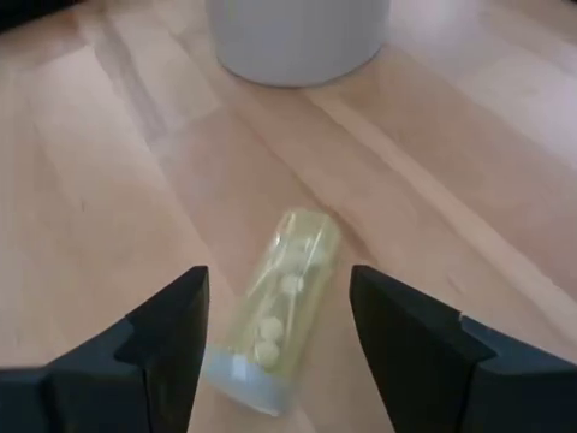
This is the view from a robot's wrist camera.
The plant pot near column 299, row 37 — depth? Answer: Maybe 181 millimeters.
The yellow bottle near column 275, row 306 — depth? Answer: Maybe 129 millimeters.
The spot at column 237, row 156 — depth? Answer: Maybe 175 millimeters.
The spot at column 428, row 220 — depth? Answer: Maybe 152 millimeters.
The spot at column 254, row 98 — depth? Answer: Maybe 196 millimeters.
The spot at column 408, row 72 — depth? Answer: Maybe 200 millimeters.
